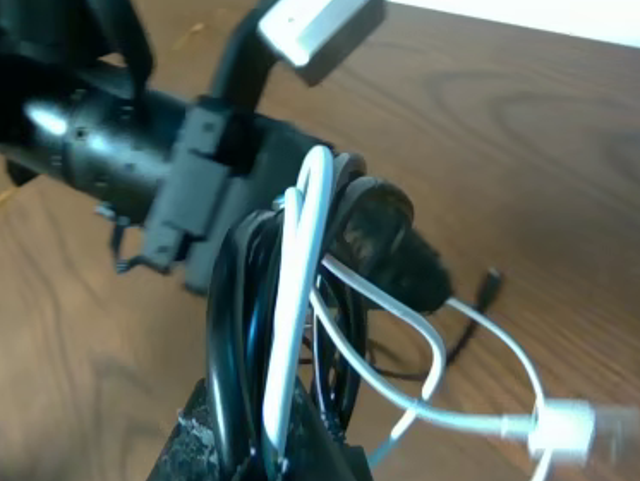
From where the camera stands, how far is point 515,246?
464mm

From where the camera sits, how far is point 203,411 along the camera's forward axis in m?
0.077

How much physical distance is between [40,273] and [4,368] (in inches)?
5.58

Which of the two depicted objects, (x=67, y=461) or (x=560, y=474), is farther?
(x=67, y=461)

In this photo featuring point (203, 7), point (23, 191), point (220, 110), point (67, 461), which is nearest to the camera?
point (220, 110)

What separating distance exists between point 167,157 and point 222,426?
144 millimetres

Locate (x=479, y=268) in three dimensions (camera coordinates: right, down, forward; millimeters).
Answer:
(123, 22, 463)

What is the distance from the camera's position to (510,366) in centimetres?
40.9

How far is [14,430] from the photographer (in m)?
0.564

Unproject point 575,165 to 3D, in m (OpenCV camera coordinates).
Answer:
(0.204, -0.061, 0.486)

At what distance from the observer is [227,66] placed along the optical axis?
0.651 ft

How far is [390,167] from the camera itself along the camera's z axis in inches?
22.50

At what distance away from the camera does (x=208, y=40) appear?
923 mm

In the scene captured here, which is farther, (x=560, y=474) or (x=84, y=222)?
(x=84, y=222)

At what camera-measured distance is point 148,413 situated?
507 mm

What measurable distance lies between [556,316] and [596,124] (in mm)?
185

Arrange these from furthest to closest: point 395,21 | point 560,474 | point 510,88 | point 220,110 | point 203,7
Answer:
1. point 203,7
2. point 395,21
3. point 510,88
4. point 560,474
5. point 220,110

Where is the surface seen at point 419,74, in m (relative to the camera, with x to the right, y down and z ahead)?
(0.108, -0.184, 0.639)

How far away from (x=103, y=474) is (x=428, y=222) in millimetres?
370

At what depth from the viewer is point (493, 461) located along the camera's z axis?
377mm

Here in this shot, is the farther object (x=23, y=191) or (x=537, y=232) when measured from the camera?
(x=23, y=191)

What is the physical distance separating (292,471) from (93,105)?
0.176 meters

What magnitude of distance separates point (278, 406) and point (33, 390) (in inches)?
24.42
